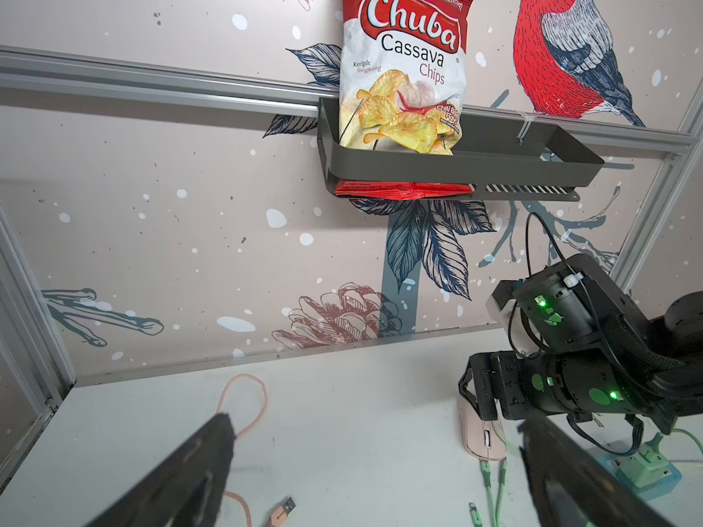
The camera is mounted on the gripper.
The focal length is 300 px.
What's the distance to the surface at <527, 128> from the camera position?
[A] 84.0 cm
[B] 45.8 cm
[B]
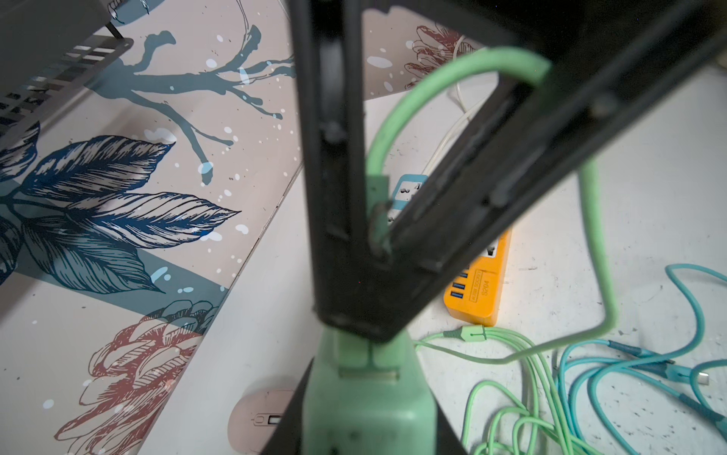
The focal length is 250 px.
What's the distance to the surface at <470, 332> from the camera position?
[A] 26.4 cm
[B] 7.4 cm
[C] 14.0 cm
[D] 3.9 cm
[A]
